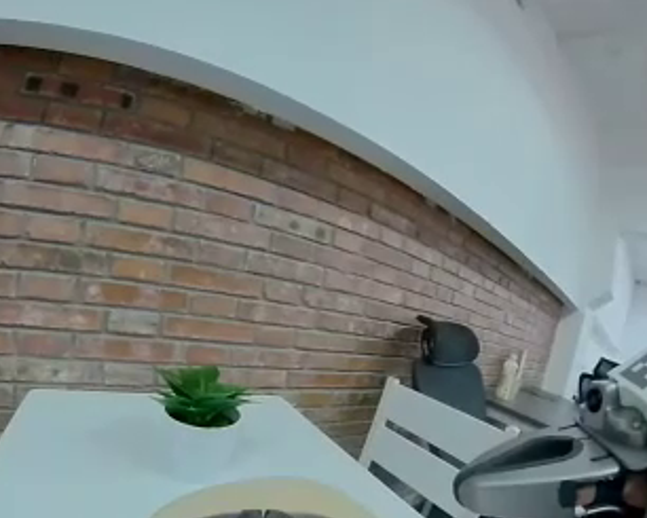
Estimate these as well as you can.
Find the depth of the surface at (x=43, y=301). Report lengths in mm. 486 mm.
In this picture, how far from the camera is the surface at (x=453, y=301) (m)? 1.328 m.
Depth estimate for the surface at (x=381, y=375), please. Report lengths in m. 1.076 m.
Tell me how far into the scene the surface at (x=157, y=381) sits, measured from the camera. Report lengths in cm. 62.1 cm.
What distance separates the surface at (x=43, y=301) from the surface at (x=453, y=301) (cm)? 138.3 cm.
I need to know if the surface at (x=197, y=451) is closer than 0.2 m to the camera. No.
